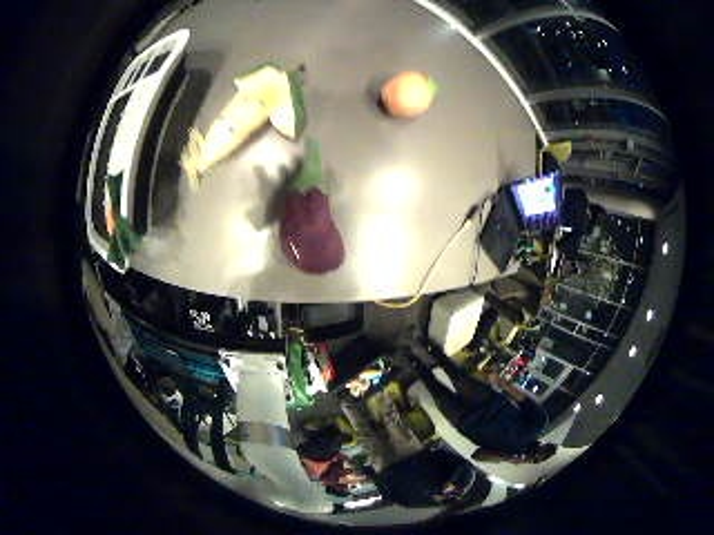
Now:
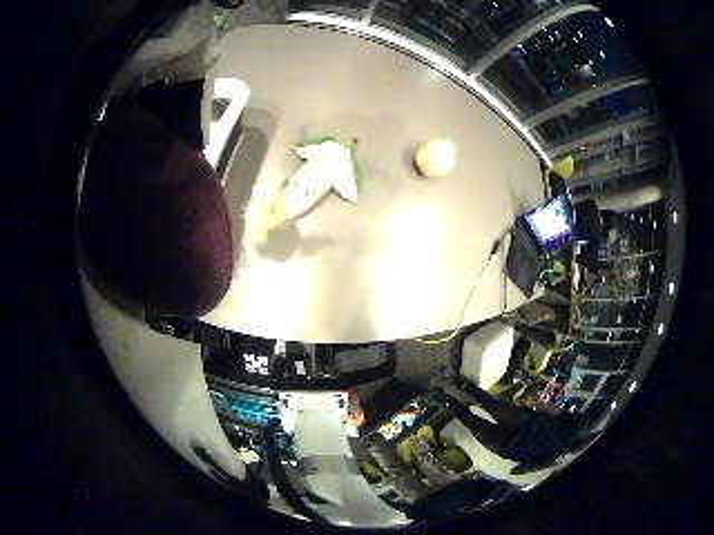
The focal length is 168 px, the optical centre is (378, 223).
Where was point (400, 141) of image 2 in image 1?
[366, 73]
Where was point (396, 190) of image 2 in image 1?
[352, 129]
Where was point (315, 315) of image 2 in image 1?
[250, 270]
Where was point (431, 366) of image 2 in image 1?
[398, 326]
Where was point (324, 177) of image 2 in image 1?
[257, 108]
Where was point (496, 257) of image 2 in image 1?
[471, 223]
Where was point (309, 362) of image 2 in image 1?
[271, 317]
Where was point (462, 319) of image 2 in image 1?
[425, 286]
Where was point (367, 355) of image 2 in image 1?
[335, 311]
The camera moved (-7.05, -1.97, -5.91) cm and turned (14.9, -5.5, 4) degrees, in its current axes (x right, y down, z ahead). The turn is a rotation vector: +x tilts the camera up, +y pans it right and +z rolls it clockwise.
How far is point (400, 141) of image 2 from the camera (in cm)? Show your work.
In image 1: (366, 73)
Lens distortion: too large to triangulate
Estimated depth ≈ 40.4 cm
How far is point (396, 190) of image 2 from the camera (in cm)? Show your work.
In image 1: (352, 129)
Lens distortion: too large to triangulate
Estimated depth ≈ 38.3 cm
